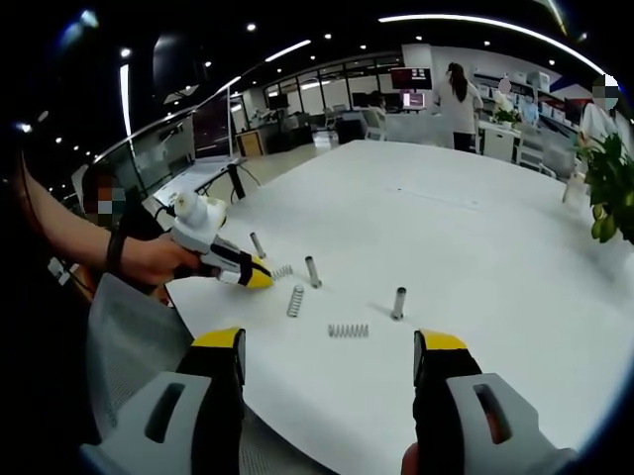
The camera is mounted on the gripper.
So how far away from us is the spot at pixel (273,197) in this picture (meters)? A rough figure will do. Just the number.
0.65
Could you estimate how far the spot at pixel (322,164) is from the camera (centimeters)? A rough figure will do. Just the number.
84
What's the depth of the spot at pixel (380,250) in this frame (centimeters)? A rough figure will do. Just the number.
37
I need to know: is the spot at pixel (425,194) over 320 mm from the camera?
yes
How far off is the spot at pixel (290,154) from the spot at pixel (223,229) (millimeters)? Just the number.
4330
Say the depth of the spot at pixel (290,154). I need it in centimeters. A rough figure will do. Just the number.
440
